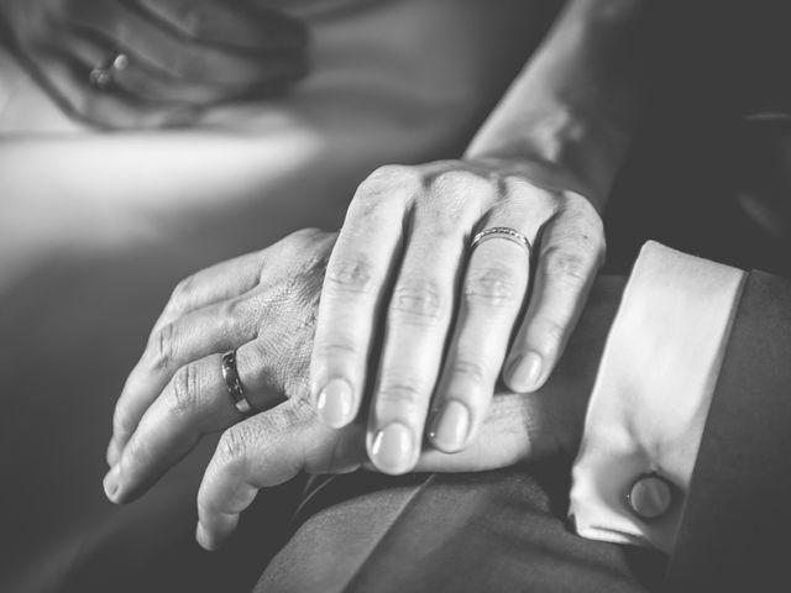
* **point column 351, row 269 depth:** 34.3 centimeters
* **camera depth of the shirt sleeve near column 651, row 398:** 32.7 centimeters
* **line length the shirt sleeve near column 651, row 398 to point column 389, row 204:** 11.0 centimeters
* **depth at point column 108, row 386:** 46.8 centimeters
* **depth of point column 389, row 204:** 36.2 centimeters
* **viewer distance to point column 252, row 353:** 36.6 centimeters
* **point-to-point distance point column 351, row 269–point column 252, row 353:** 5.1 centimeters
